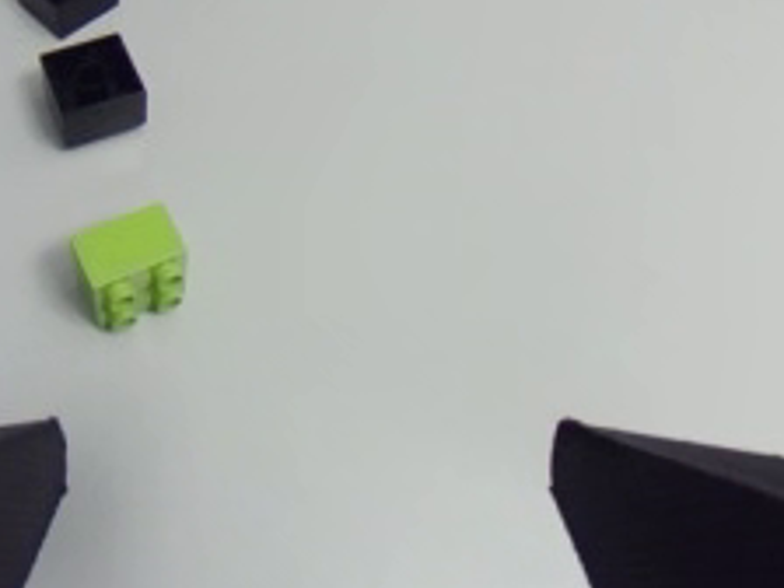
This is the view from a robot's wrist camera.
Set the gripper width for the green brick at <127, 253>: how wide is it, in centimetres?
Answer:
Best guess: 3.3cm.
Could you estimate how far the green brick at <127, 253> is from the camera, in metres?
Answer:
I'd say 0.233m.
